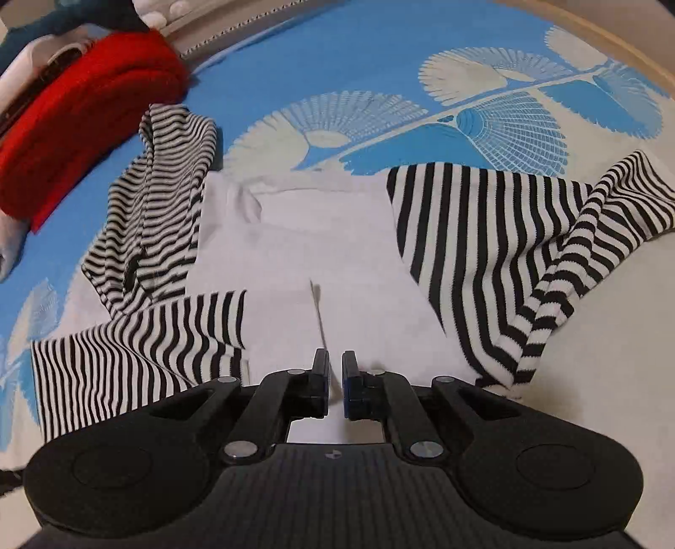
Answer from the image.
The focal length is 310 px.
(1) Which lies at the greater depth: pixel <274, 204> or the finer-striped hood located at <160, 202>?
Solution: the finer-striped hood located at <160, 202>
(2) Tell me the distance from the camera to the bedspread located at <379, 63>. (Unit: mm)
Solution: roughly 406mm
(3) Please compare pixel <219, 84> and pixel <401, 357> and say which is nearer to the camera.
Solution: pixel <401, 357>
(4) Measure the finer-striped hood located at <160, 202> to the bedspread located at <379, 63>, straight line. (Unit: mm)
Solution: roughly 386mm
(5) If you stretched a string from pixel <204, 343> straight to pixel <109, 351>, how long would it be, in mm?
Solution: roughly 135mm
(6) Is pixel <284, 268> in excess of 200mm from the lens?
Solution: yes
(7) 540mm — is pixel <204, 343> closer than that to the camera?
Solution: yes
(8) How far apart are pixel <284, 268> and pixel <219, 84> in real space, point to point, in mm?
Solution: roughly 519mm
